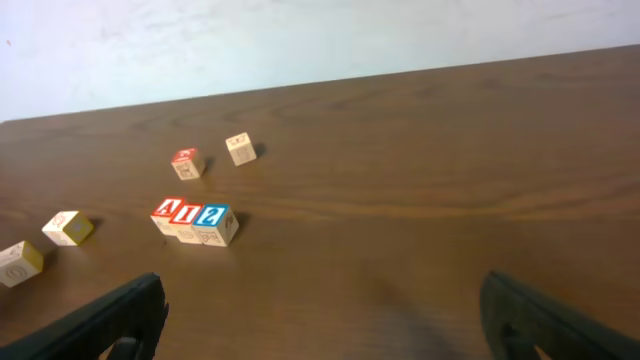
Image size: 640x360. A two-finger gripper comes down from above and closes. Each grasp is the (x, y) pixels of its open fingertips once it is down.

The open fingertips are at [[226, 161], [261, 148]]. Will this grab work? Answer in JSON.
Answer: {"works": true}

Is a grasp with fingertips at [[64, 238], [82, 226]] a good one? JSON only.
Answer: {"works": false, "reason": "too_narrow"}

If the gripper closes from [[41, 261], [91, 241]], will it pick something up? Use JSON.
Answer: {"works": false, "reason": "slips"}

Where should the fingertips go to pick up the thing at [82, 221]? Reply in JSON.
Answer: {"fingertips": [[50, 242], [96, 223]]}

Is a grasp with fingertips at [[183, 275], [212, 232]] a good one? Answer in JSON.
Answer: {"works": false, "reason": "finger_hits_object"}

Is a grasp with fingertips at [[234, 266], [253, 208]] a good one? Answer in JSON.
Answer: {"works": false, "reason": "slips"}

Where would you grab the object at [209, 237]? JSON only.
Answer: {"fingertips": [[185, 258], [209, 202]]}

